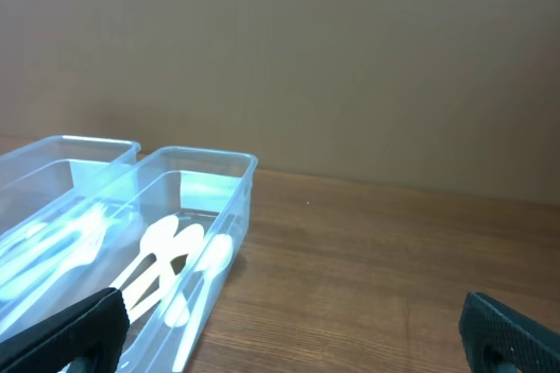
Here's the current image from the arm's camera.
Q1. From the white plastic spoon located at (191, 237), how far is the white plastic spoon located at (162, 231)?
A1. 1.5 inches

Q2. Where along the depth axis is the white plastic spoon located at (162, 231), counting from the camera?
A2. 16.2 inches

